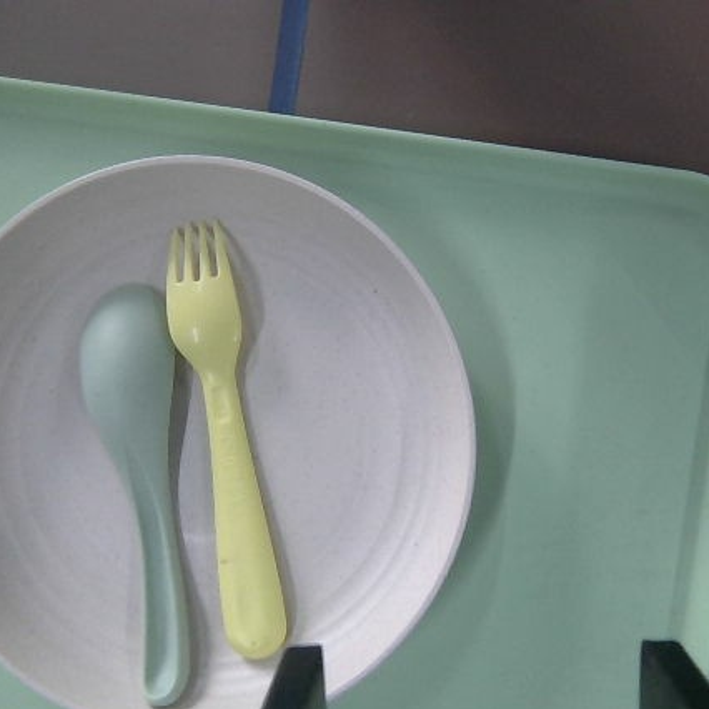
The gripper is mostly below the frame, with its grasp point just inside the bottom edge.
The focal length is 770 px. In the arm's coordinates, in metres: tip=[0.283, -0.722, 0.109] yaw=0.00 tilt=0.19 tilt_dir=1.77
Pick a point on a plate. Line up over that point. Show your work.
Plate: at (358, 398)
Where the gripper would land: (473, 593)
Gap right in the image ~ -0.038 m
Gap up in the image ~ 0.067 m
Image right, in the arm's axes = (cos(yaw), sin(yaw)) = (cos(0.00), sin(0.00)) = (1.000, 0.000)
Image up, in the arm's axes = (-sin(yaw), cos(yaw)) = (0.000, 1.000)
Move = gap right * image right + gap up * image up = -0.038 * (1.000, 0.000) + 0.067 * (0.000, 1.000) = (-0.038, 0.067) m
Target = tip + move = (0.283, -0.722) + (-0.038, 0.067) = (0.245, -0.655) m
Distance to move = sqrt((-0.038)**2 + 0.067**2) = 0.077 m
Lined up before moving (within 0.02 m)? 0.077 >= 0.02, so no
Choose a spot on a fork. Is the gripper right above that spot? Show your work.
Fork: at (203, 300)
Where the gripper would land: (473, 593)
Gap right in the image ~ -0.085 m
Gap up in the image ~ 0.099 m
Image right, in the arm's axes = (cos(yaw), sin(yaw)) = (cos(0.00), sin(0.00)) = (1.000, 0.000)
Image up, in the arm's axes = (-sin(yaw), cos(yaw)) = (0.000, 1.000)
Move = gap right * image right + gap up * image up = -0.085 * (1.000, 0.000) + 0.099 * (0.000, 1.000) = (-0.085, 0.099) m
Target = tip + move = (0.283, -0.722) + (-0.085, 0.099) = (0.198, -0.623) m
Distance to move = sqrt((-0.085)**2 + 0.099**2) = 0.130 m
Lined up (within 0.02 m)? 0.130 >= 0.02, so no
